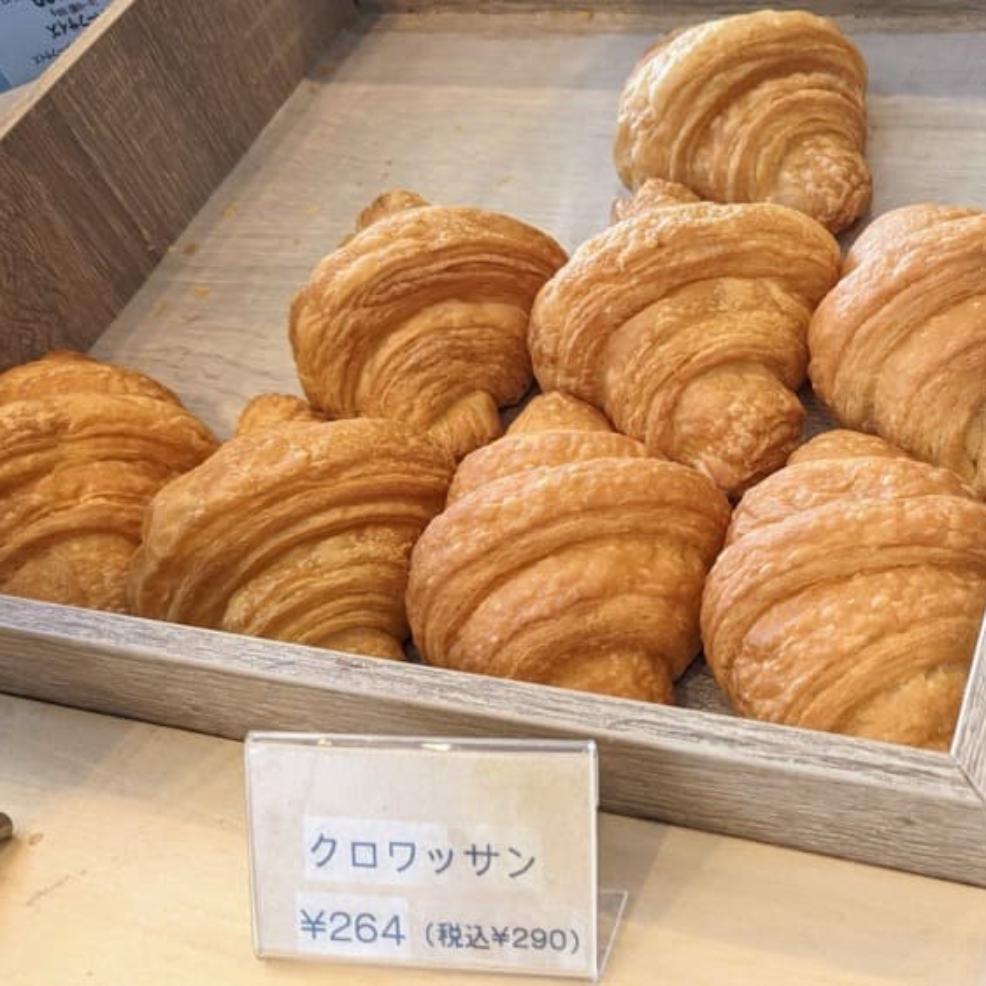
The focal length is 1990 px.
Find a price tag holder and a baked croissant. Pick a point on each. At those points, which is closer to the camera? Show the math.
Price tag holder: pixel (427, 851), depth ≈ 51.8 cm
Baked croissant: pixel (293, 532), depth ≈ 63.8 cm
Comparison: 51.8 < 63.8
Closer: price tag holder
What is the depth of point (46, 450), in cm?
68.9
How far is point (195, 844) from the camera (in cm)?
56.8
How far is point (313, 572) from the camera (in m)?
0.641
